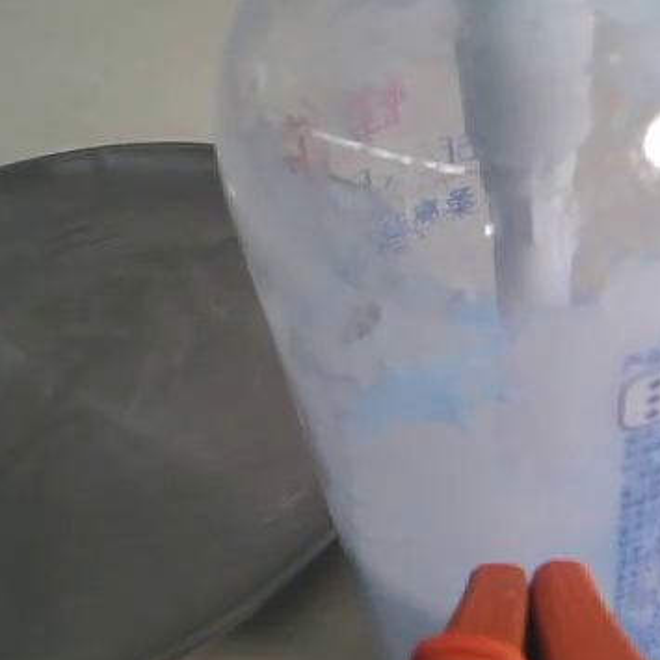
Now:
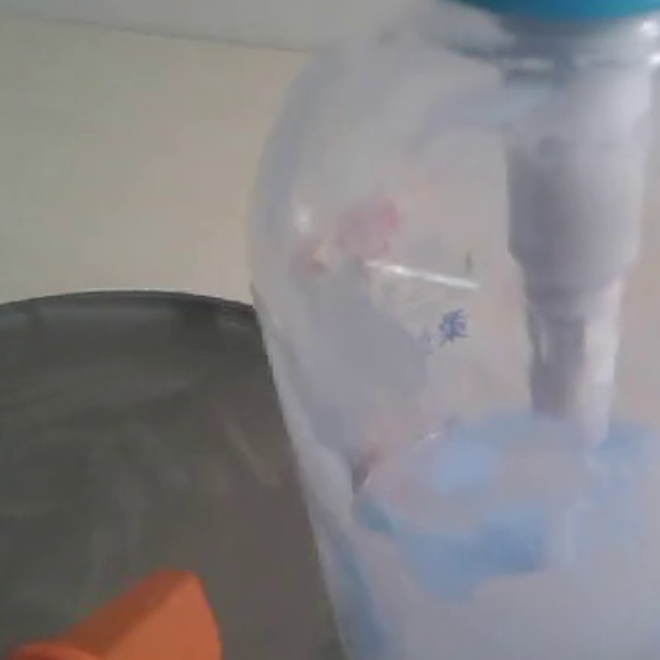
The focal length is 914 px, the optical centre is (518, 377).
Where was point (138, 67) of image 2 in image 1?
out of view
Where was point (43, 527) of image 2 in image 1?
[102, 347]
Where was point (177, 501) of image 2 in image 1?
[216, 332]
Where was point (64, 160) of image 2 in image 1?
[134, 16]
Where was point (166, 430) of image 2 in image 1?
[211, 270]
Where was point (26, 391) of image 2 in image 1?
[92, 230]
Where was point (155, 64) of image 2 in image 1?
out of view
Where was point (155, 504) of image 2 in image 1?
[197, 334]
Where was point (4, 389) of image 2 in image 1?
[73, 227]
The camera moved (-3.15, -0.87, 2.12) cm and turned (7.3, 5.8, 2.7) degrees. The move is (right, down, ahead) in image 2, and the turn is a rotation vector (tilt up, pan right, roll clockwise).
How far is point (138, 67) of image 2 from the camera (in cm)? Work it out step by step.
Same point in image 1: out of view, so can't triangulate
Depth by eye ≈ 55.7 cm
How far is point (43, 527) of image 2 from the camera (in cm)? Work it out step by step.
Same point in image 1: (102, 347)
Lens distortion: small
Corrected for the turn = (102, 347) rotated by (-7.3, -5.8, -2.7) degrees = (-16, 488)
Parallax in x = -16 - 43 = -59 px
Pixels from centre = -16 - 518 = -534 px
Depth = (focal length · move right - pixels from centre · move ahead) / parallax = (914 · (-3.15) - (-534) · 2.12) / (-59) = (-2879.1 - (-1132.08)) / (-59) = -1747.02 / (-59) = 29.6 cm
